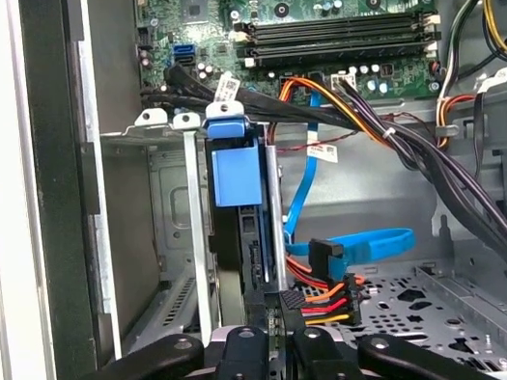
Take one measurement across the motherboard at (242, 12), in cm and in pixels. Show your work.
Physical span ≈ 24.3 cm
Edges: (136, 12), (435, 12)
Span in pixels = 435 − 136 = 299 px
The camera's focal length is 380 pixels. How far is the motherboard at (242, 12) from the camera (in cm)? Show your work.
Distance from the camera = focal length × physical span / span in pixels = 380 × 24.3 / 299 = 30.9 cm
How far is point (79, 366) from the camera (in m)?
0.165
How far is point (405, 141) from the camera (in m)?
0.261
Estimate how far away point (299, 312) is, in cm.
13.7
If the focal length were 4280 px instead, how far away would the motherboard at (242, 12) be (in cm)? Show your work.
Distance from the camera = focal length × physical span / span in pixels = 4280 × 24.3 / 299 = 347.8 cm
